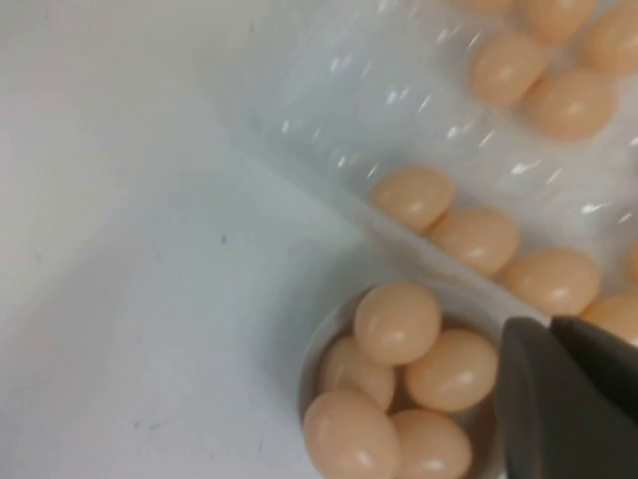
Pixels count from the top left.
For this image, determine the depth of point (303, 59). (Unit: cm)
44 cm

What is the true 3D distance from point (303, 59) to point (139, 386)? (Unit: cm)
26 cm

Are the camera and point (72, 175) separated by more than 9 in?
yep

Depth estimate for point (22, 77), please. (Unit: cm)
49 cm

